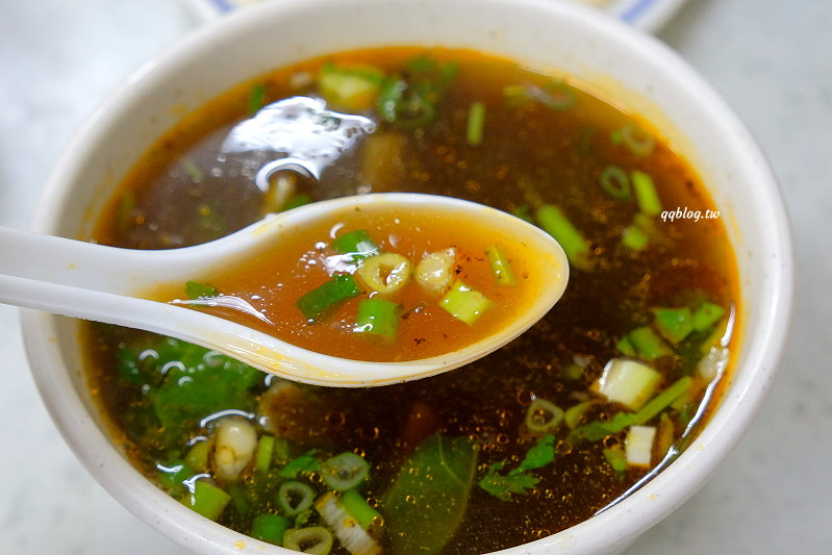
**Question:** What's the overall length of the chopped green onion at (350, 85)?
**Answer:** 0.013 m

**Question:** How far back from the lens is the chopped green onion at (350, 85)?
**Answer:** 0.250 m

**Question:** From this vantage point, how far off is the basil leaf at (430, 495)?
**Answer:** 0.213 m

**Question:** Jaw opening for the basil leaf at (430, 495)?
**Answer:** 0.014 m

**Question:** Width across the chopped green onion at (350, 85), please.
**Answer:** 0.009 m

